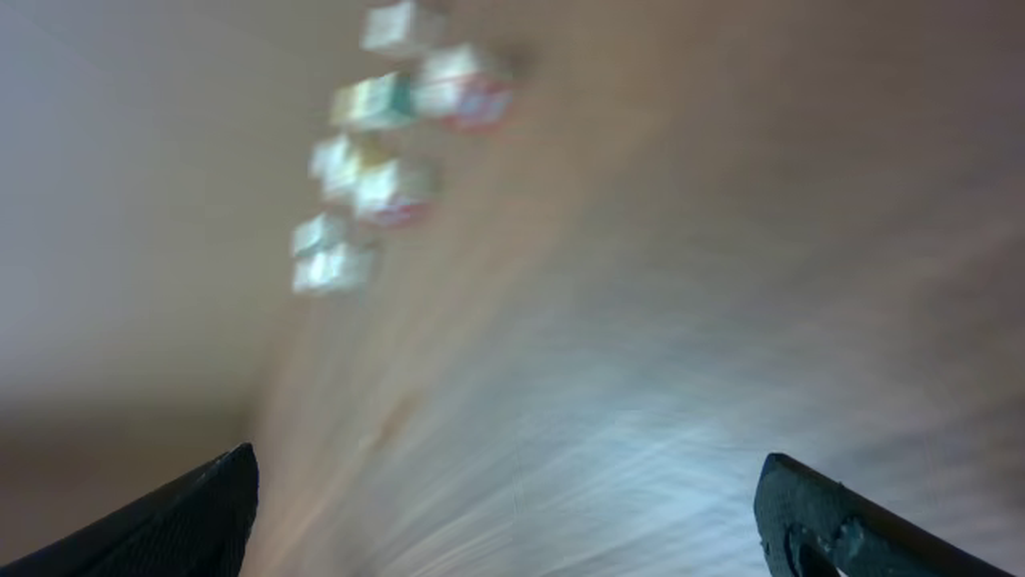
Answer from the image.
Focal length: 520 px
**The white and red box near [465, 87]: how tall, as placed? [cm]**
I'd say 3.3 centimeters.

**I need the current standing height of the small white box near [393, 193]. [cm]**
Its top is 3.0 centimeters up.

